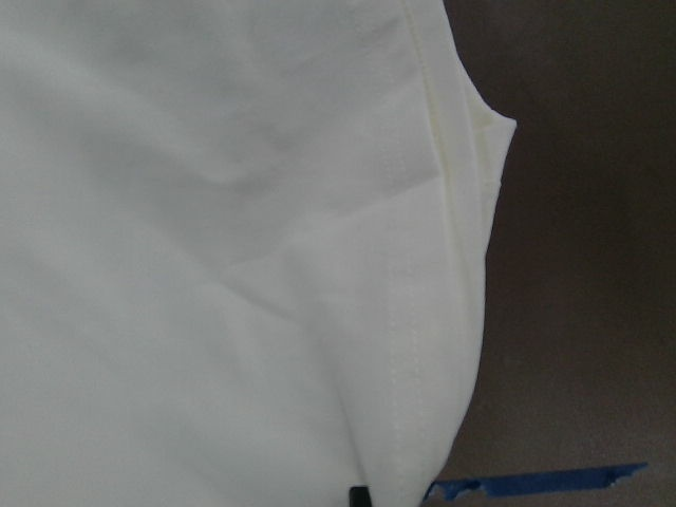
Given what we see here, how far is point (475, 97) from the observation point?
201mm

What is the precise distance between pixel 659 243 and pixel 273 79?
0.574 feet

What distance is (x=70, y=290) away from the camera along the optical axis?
242mm

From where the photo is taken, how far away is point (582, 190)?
0.652 ft

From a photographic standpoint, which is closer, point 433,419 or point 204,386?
point 433,419

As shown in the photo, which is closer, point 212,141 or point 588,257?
point 588,257

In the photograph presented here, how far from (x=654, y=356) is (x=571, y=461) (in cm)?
5.8

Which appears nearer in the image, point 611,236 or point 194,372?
point 611,236

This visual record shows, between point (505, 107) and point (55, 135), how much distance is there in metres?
0.203

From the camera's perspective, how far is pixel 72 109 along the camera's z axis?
0.225m

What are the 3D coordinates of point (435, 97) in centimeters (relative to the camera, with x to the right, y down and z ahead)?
(4.1, -6.5, 20.6)

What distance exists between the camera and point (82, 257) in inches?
9.42

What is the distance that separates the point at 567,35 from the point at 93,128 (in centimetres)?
20.8

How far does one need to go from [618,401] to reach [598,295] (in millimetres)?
48

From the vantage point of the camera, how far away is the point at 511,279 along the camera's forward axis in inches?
8.16

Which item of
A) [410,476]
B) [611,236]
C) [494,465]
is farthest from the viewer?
[494,465]

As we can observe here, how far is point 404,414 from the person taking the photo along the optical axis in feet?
0.606

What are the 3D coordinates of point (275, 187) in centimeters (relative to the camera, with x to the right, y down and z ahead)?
(-2.9, -3.0, 22.4)

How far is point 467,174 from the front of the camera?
0.206 meters

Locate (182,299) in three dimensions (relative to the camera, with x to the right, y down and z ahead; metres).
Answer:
(-0.076, 0.023, 0.237)

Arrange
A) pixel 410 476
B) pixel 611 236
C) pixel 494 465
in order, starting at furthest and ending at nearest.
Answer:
pixel 494 465
pixel 611 236
pixel 410 476

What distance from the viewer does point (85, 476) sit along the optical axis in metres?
0.247

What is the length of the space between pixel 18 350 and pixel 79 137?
11.3cm
